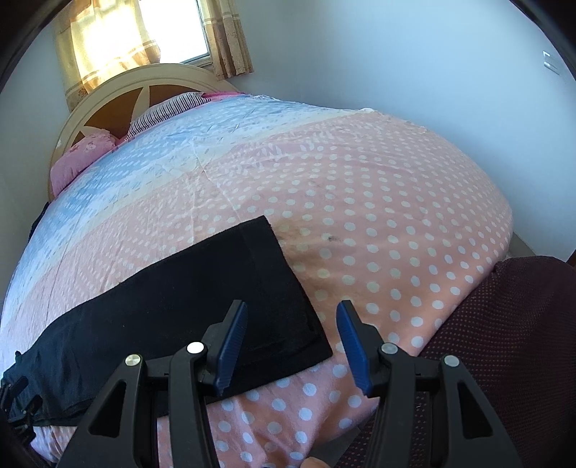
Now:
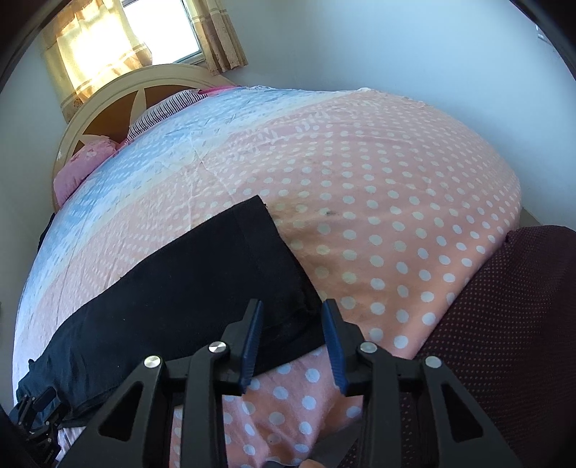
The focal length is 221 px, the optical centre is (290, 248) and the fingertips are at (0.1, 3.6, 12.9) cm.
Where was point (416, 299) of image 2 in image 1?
[407, 323]
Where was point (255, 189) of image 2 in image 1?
[260, 207]
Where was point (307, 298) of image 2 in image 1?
[308, 318]
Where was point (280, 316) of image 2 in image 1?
[282, 332]
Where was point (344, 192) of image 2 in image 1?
[346, 218]
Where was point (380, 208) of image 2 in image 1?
[378, 236]
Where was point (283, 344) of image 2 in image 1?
[283, 359]
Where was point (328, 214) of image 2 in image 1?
[330, 239]
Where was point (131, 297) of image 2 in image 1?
[130, 303]
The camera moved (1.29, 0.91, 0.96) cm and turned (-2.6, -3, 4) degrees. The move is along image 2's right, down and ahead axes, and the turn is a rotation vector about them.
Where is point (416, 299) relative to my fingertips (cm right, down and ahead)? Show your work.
In image 1: (407, 323)
Lens distortion: too large to triangulate
Depth ≈ 13.5 cm
Right of the camera ≈ 8.9 cm
Down from the camera ≈ 3.6 cm
Offset = (right, down, depth) − fingertips = (8.9, 3.6, 13.5) − (0.1, 3.6, 12.9) = (8.8, 0.0, 0.6) cm
Between the fingers? no
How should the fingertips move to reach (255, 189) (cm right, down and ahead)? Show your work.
In image 1: (260, 207)
Lens distortion: small
With the camera's turn undone = (260, 207) rotated by (2.6, 3, -4) degrees = (268, 199)
Shift in x = 268 − 255 = 13 px
Pixels from centre = 268 − 290 = -22 px
Depth = (focal length × move right − pixels from centre × move ahead) ÷ shift = (221 × 1.29 − (-22) × 0.96) ÷ 13 = (285.09 − (-21.12)) ÷ 13 = 306.21 ÷ 13 = 23.6 cm
Right of the camera ≈ -3.8 cm
Down from the camera ≈ -6.5 cm
Offset = (right, down, depth) − fingertips = (-3.8, -6.5, 23.6) − (0.1, 3.6, 12.9) = (-3.9, -10.1, 10.7) cm
Between the fingers? no
